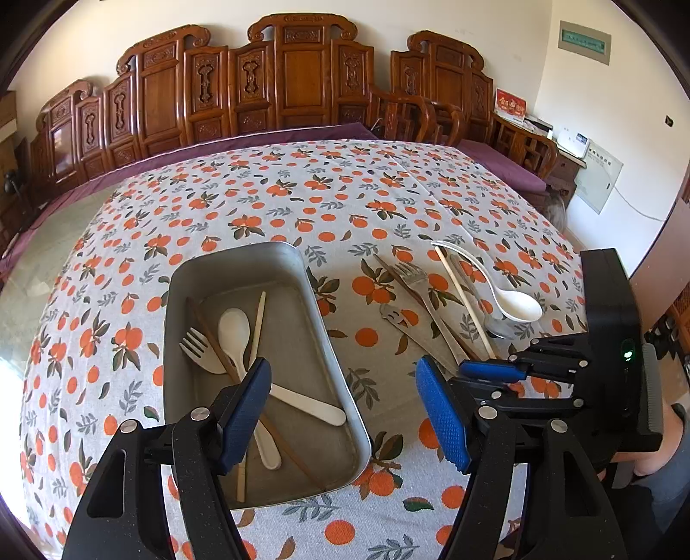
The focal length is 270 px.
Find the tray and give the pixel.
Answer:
(345,414)

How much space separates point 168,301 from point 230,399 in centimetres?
14.7

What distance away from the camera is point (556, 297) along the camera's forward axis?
0.30 meters

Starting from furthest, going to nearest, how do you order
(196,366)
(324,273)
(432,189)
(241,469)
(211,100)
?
(211,100) → (432,189) → (324,273) → (196,366) → (241,469)

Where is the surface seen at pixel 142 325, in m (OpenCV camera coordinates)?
(-0.218, 0.034, 0.224)

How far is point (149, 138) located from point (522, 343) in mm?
1535

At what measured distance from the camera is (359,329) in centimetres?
24.7

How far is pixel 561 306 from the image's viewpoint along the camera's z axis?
287 millimetres

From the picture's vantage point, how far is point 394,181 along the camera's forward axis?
46.3 centimetres

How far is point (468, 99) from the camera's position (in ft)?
3.68

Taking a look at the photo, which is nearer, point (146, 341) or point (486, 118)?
point (146, 341)

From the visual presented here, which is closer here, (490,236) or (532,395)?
(532,395)

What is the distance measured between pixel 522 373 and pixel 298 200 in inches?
14.60

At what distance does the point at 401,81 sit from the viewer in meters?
1.03

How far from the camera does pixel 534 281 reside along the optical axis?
315 mm

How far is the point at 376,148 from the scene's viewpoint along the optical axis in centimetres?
59.1

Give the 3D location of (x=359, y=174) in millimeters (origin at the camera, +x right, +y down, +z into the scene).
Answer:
(28, -228, 473)

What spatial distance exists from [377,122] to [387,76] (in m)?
0.35
